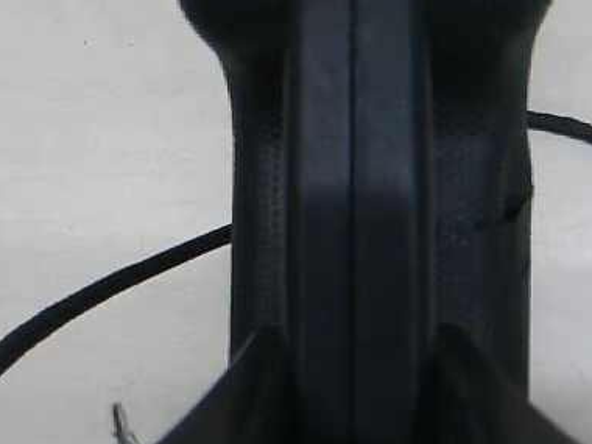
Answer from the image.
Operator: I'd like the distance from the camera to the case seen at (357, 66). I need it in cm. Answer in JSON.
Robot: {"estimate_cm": 10.6}
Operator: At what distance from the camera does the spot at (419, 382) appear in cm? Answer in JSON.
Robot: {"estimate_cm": 10.3}
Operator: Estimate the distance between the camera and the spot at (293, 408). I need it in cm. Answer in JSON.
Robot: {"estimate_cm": 10.4}
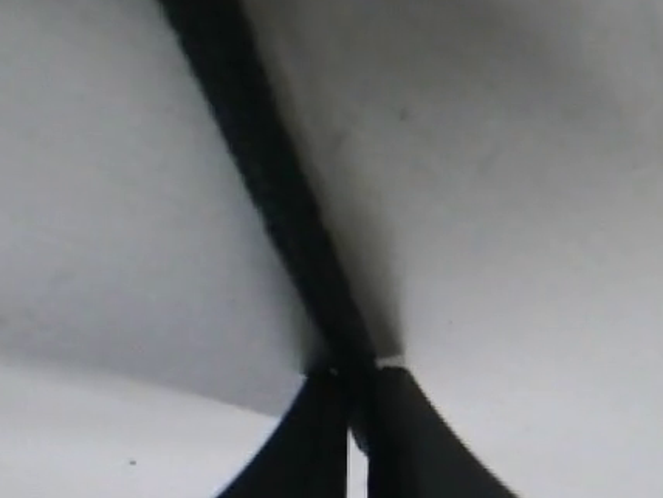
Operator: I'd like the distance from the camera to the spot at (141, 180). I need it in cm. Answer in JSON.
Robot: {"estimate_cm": 8.1}
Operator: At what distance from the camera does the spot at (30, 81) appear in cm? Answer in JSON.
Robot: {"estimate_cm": 6.9}
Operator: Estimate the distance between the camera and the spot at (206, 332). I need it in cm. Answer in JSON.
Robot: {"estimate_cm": 10.4}
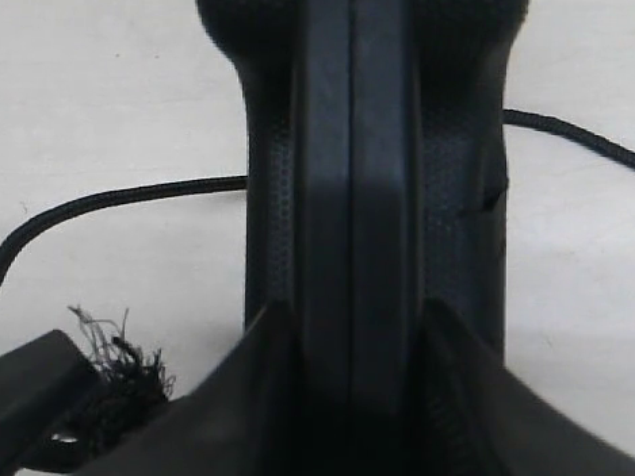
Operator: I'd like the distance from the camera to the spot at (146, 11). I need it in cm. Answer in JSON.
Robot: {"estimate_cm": 34.1}
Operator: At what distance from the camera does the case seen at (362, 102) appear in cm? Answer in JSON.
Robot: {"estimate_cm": 10.4}
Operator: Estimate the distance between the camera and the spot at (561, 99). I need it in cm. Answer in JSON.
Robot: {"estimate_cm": 31.0}
